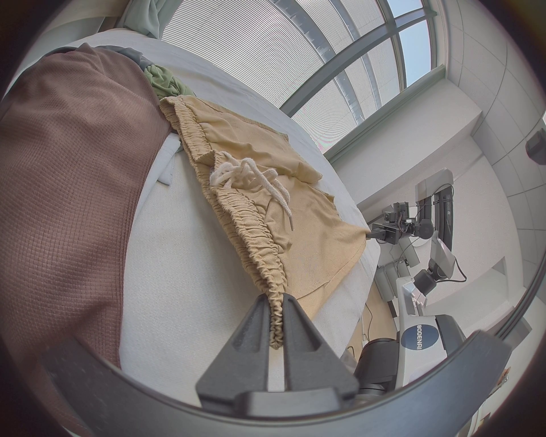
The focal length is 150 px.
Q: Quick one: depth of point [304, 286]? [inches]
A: 6.9 inches.
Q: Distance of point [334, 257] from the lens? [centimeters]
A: 25.5 centimeters.
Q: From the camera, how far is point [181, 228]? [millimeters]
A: 119 millimeters.
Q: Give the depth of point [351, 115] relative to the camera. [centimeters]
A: 148.5 centimeters.
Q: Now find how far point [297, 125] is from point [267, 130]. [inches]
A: 43.1 inches.
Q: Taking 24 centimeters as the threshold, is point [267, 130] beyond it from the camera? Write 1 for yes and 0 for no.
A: 1
